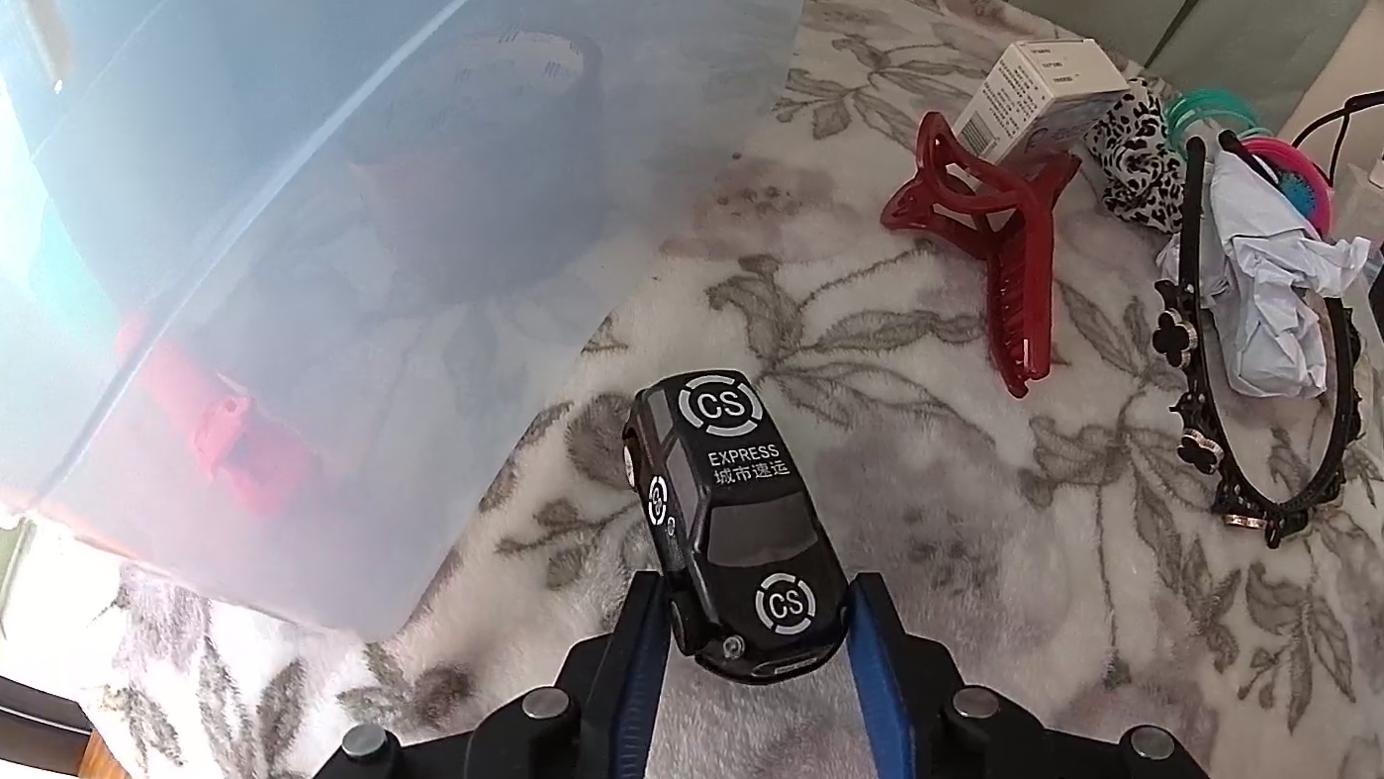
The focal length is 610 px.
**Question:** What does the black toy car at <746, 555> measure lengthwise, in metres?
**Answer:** 0.063 metres

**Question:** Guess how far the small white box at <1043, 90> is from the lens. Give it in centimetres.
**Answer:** 15.0 centimetres

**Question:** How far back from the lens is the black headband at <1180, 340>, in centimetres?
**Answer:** 14.0 centimetres

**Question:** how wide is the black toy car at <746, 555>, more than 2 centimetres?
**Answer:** Yes

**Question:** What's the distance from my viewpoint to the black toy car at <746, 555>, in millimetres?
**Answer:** 109 millimetres

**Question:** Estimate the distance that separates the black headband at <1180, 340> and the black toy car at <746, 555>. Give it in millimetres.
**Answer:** 135 millimetres

